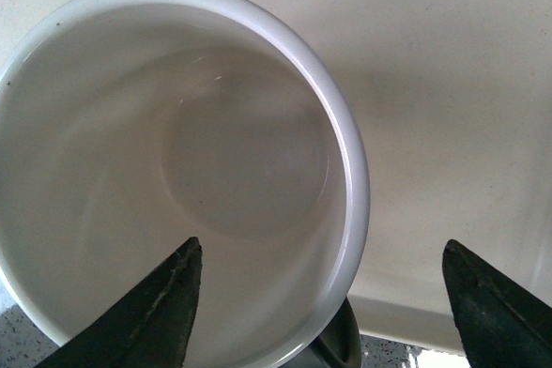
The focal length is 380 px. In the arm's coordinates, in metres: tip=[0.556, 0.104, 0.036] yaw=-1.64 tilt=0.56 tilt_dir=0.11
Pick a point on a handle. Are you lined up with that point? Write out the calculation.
Handle: pixel (329, 362)
Going straight down, the gripper lands at: (318, 249)
Offset right in the image ~ 0.003 m
Offset up in the image ~ -0.029 m
Image right, in the arm's axes = (cos(yaw), sin(yaw)) = (cos(-1.64), sin(-1.64)) = (-0.069, -0.998)
Image up, in the arm's axes = (-sin(yaw), cos(yaw)) = (0.998, -0.069)
Move = offset right * image right + offset up * image up = 0.003 * (-0.069, -0.998) + (-0.029) * (0.998, -0.069) = (-0.029, -0.001) m
New position = tip + move = (0.556, 0.104) + (-0.029, -0.001) = (0.527, 0.103) m
Length of the move = sqrt((-0.029)**2 + (-0.001)**2) = 0.029 m
Lined up (within 0.02 m)? 0.029 >= 0.02, so no
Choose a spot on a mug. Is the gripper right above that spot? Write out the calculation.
Mug: pixel (162, 114)
Going straight down, the gripper lands at: (318, 249)
Offset right in the image ~ -0.070 m
Offset up in the image ~ 0.046 m
Image right, in the arm's axes = (cos(yaw), sin(yaw)) = (cos(-1.64), sin(-1.64)) = (-0.069, -0.998)
Image up, in the arm's axes = (-sin(yaw), cos(yaw)) = (0.998, -0.069)
Move = offset right * image right + offset up * image up = -0.070 * (-0.069, -0.998) + 0.046 * (0.998, -0.069) = (0.051, 0.067) m
New position = tip + move = (0.556, 0.104) + (0.051, 0.067) = (0.607, 0.171) m
Length of the move = sqrt(0.051**2 + 0.067**2) = 0.084 m
Lined up (within 0.02 m)? 0.084 >= 0.02, so no
